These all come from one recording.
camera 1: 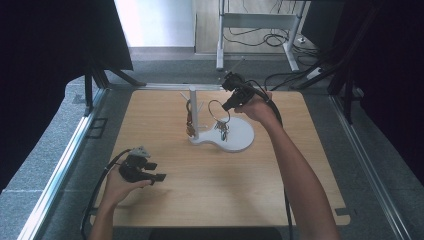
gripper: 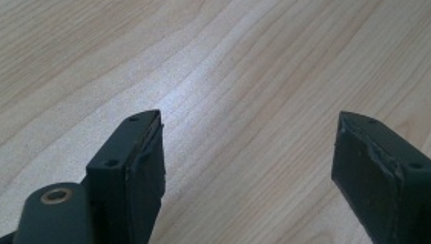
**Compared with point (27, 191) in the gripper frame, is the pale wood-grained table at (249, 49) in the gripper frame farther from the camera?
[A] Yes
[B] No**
[A]

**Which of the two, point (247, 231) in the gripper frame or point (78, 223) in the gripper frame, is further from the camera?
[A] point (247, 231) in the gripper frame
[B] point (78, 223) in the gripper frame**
[A]

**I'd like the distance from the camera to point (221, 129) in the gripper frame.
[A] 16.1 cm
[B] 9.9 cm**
[A]

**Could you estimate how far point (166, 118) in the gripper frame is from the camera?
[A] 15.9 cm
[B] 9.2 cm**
[A]

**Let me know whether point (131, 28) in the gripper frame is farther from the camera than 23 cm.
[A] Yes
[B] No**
[B]

